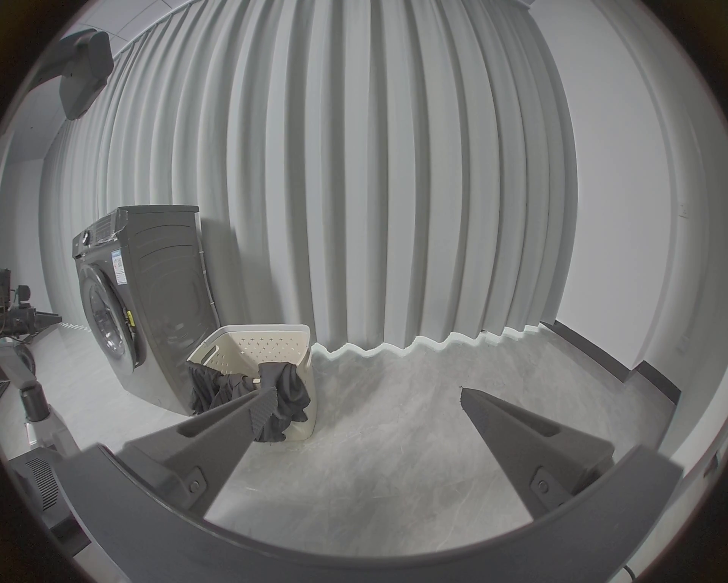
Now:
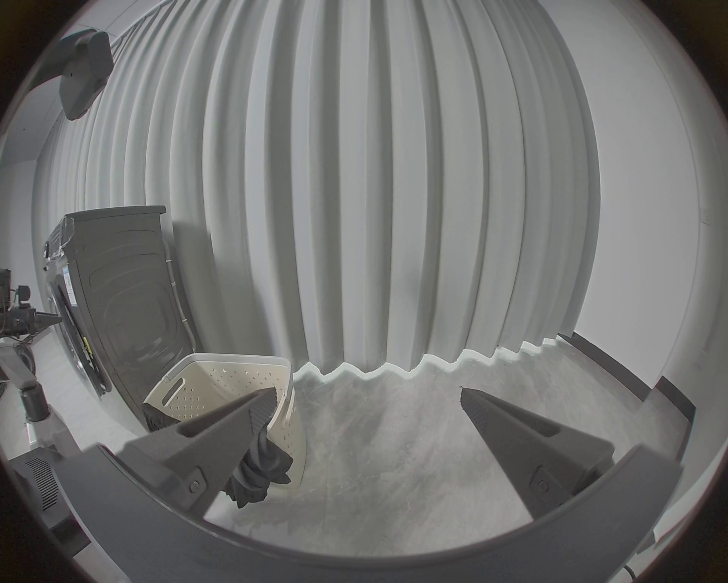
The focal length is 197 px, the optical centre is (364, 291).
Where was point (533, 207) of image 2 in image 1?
[509, 208]
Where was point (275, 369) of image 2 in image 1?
[296, 335]
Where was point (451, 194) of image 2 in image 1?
[436, 199]
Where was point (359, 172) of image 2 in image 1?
[361, 183]
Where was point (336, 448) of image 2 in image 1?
[341, 406]
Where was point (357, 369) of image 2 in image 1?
[358, 348]
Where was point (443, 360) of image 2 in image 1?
[433, 340]
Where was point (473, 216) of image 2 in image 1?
[454, 218]
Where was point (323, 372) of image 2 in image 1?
[329, 350]
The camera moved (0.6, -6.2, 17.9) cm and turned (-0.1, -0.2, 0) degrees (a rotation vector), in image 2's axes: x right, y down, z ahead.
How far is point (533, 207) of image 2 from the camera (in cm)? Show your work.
In image 1: (509, 208)
Lens distortion: too large to triangulate
Depth by eye ≈ 70.4 cm
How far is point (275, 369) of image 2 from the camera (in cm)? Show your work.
In image 1: (296, 335)
Lens distortion: too large to triangulate
Depth by eye ≈ 51.0 cm
